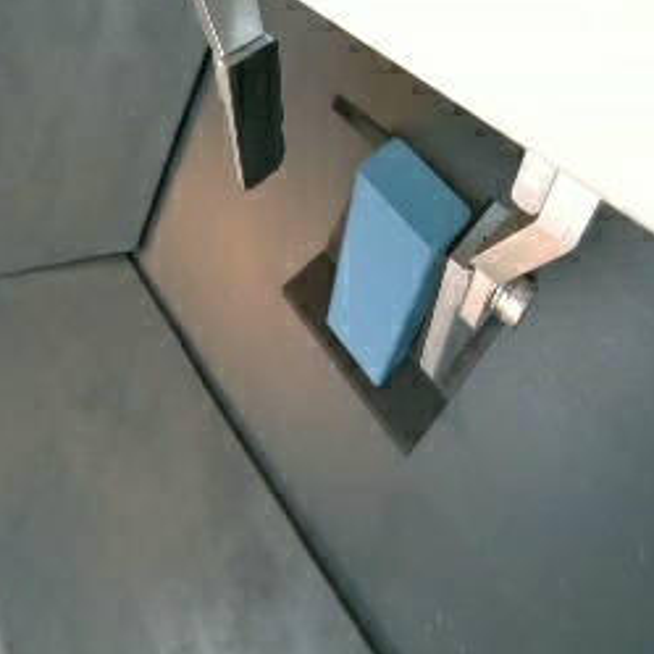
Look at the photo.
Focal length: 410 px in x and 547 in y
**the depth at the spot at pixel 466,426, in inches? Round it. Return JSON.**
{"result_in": 11}

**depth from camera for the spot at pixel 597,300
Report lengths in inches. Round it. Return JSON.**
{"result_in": 9}

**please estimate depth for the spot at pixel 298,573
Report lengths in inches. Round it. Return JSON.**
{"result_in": 13}

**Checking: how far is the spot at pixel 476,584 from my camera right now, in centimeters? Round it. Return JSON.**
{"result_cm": 27}

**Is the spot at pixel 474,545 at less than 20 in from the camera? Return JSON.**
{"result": true}

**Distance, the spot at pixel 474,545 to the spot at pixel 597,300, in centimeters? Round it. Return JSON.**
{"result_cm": 14}

